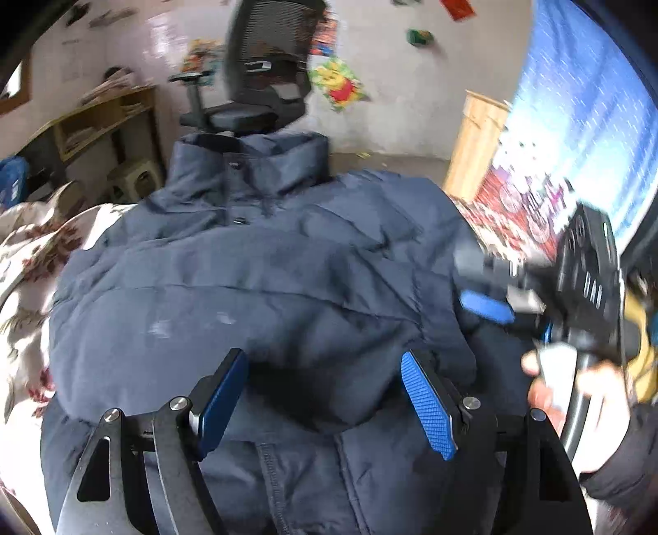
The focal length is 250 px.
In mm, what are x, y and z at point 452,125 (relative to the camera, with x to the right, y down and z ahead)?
(1120, -1413, 1697)

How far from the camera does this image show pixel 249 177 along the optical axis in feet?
1.052

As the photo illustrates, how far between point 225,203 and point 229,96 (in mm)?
640

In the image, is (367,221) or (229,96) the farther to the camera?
(229,96)

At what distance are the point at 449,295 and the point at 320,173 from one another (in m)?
0.249

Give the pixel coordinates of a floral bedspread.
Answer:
(29, 255)

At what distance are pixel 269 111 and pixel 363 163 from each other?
1.039 m

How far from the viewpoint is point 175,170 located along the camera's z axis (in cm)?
28.1

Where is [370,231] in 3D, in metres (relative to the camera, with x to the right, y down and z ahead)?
(0.049, -0.060, 0.273)

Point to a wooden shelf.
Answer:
(99, 124)

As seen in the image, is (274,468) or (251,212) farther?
(251,212)

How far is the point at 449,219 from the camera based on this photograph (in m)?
0.272

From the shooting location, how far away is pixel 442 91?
1.437 meters

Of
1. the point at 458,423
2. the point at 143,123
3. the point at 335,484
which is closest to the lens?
the point at 458,423

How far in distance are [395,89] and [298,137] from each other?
1.735 meters

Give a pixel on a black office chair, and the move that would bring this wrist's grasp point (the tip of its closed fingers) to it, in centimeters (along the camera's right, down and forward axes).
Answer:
(263, 78), offset (-21.7, -75.9, 51.7)

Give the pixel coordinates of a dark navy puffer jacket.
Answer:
[263,280]

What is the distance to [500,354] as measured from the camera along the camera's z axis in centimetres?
18.4

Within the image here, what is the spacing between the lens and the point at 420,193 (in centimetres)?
30.4

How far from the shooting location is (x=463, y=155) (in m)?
1.116

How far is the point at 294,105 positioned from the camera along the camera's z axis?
76.7cm
